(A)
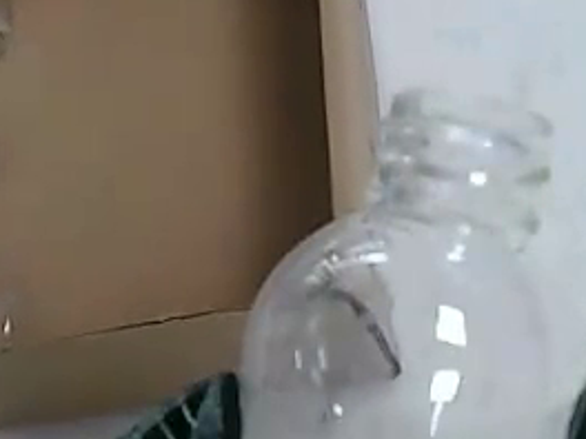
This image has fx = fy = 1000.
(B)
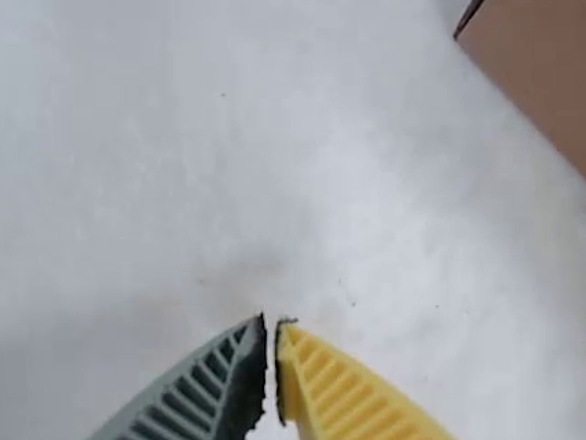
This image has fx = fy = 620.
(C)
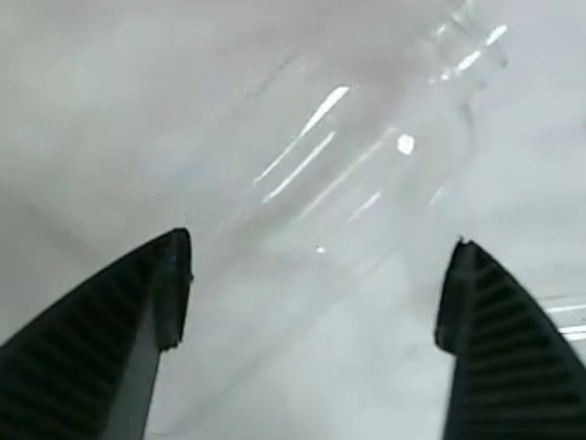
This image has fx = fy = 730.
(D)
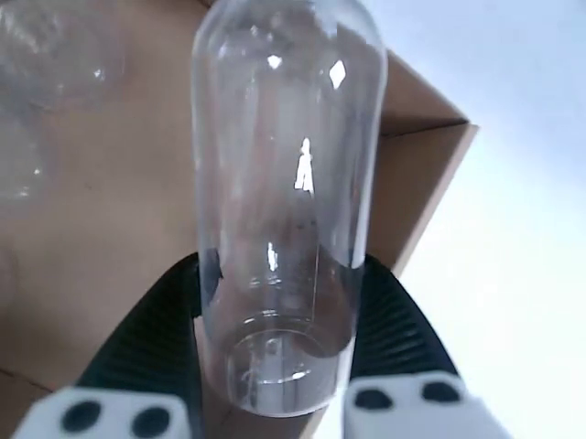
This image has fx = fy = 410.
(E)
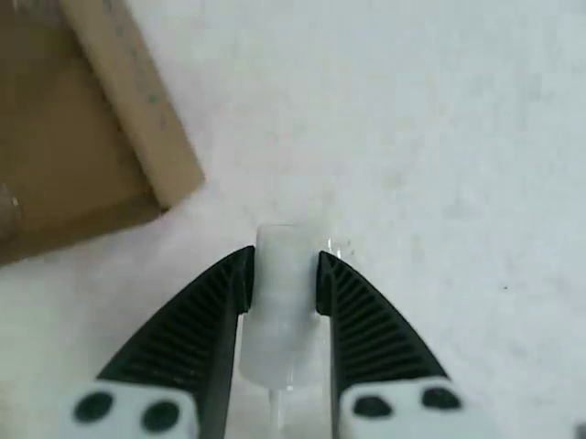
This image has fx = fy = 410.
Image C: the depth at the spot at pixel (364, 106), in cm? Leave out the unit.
16.4
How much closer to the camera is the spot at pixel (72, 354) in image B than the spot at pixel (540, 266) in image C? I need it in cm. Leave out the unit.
3.4
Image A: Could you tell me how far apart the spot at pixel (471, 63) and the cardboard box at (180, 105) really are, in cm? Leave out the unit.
8.4
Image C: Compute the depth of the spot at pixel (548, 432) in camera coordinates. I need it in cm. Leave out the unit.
9.0
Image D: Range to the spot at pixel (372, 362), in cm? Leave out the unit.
9.1
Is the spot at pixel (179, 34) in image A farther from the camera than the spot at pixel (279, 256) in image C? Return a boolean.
True
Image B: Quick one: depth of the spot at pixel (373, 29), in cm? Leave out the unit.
16.5
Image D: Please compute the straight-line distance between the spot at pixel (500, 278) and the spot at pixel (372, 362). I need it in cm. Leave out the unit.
14.8
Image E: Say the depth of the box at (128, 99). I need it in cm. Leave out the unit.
16.3
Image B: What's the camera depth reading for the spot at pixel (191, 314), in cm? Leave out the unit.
15.2
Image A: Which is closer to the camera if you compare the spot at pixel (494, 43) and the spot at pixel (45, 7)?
spot at pixel (494, 43)
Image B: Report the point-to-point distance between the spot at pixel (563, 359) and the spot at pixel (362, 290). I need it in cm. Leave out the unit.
5.4
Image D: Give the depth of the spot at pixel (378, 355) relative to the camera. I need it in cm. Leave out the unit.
9.3
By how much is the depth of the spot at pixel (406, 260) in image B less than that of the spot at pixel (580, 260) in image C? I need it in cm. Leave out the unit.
2.7
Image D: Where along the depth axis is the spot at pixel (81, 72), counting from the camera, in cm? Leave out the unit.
17.2
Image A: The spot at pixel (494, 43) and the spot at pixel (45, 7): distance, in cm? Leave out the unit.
14.3
